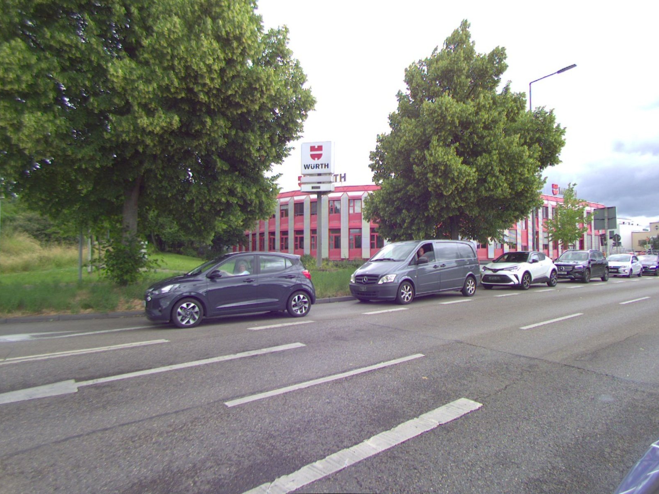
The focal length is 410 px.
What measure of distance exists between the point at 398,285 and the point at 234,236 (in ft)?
117

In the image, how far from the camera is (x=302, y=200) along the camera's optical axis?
42.6 metres

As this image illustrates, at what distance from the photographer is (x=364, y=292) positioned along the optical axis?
1196 cm

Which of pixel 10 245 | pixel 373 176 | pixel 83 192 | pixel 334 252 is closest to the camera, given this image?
pixel 83 192

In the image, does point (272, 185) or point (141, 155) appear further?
point (272, 185)

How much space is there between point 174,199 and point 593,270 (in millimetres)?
19574

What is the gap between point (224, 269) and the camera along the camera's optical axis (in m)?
8.85

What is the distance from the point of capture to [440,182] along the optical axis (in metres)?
16.2

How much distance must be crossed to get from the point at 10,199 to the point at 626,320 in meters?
15.0

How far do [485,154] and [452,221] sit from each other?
15.4 feet

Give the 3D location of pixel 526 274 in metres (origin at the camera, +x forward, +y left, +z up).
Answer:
(15.85, -7.72, -1.03)

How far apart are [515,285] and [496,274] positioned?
0.80 metres

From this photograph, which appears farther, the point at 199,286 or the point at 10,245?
the point at 10,245

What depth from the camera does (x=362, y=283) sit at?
11.8m

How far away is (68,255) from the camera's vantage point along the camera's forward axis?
27.2 meters

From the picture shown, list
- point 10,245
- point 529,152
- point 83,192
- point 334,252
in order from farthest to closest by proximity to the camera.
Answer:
point 334,252, point 10,245, point 529,152, point 83,192

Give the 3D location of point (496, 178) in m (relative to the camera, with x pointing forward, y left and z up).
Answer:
(16.71, -6.88, 2.72)

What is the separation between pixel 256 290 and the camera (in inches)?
343

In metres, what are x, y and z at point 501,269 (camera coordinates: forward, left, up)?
(15.89, -6.73, -0.84)

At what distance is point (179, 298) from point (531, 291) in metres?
11.6

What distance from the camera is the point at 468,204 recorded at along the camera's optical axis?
17.6 metres

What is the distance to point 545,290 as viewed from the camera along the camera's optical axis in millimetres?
14651

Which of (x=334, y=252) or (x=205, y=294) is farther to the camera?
(x=334, y=252)
